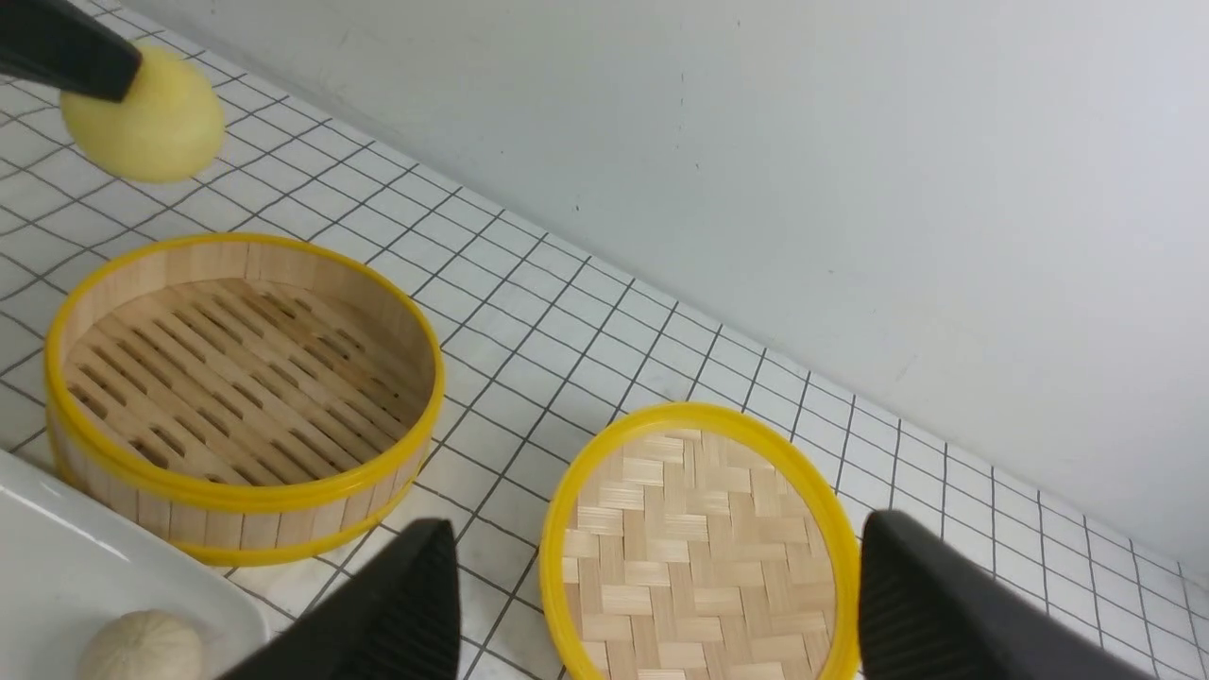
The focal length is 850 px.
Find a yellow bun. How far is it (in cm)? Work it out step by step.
Location: (148, 138)
Edges: (89, 157), (210, 84)
Apparent size = sqrt((210 - 89)^2 + (157 - 84)^2) = 141 px
Actual size: about 5.7 cm
Distance = focal length * actual size / apparent size = 850 * 5.7 / 141 = 34.4 cm
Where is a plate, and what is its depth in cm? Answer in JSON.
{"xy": [90, 569], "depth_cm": 45.4}
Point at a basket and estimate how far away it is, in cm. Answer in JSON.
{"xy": [246, 374], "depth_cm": 55.8}
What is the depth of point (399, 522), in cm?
54.9
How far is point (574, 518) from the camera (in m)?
0.545
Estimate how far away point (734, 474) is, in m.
0.605
